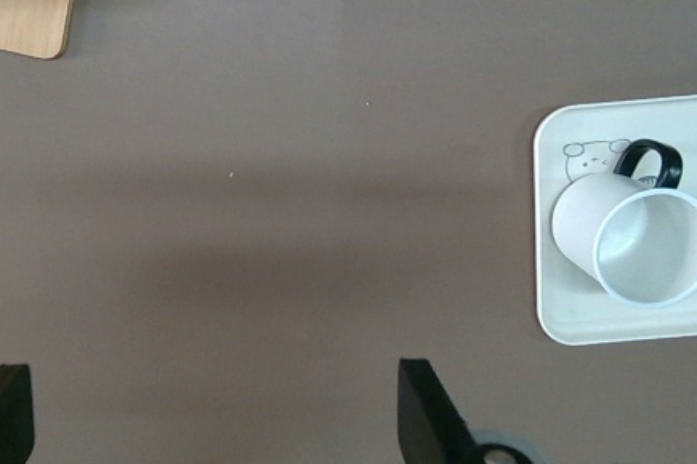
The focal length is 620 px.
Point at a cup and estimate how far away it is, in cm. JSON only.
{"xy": [643, 239], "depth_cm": 54.6}
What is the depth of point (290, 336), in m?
0.562
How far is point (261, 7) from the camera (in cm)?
52.0
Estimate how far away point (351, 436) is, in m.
0.576
